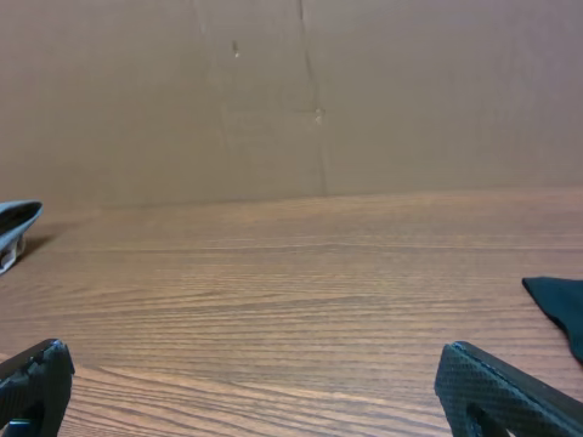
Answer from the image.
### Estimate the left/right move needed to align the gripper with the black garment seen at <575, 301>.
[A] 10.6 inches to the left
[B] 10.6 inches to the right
[B] 10.6 inches to the right

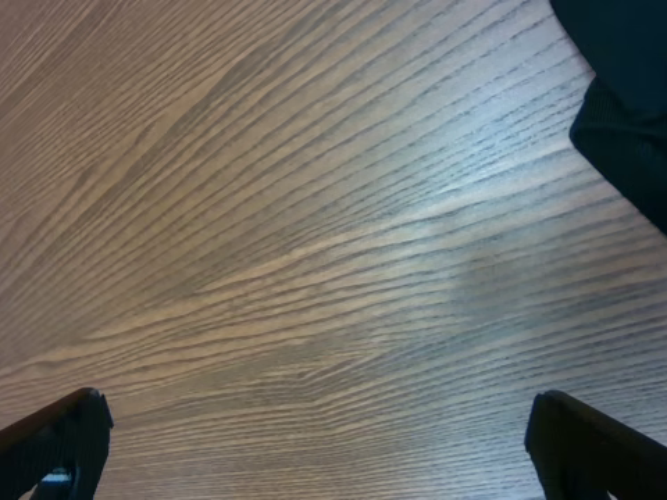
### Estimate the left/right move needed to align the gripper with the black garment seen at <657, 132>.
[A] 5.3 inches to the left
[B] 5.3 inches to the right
[B] 5.3 inches to the right

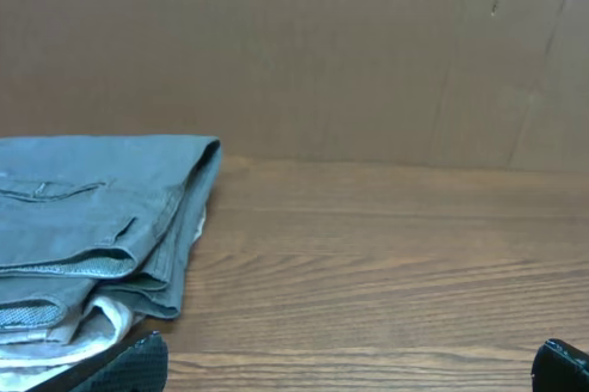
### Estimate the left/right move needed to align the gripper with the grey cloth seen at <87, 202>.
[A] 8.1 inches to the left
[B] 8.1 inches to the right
[A] 8.1 inches to the left

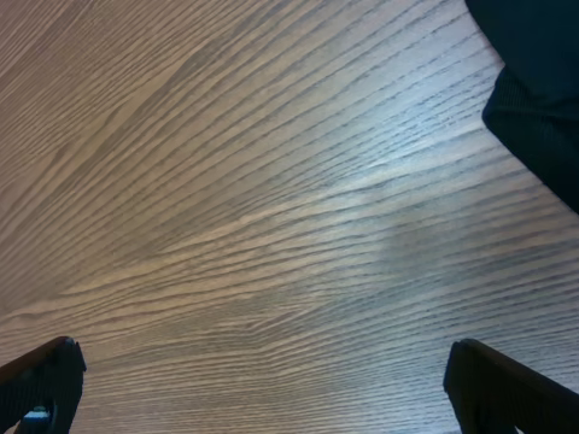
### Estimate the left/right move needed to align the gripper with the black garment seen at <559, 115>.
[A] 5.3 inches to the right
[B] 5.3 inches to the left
[A] 5.3 inches to the right

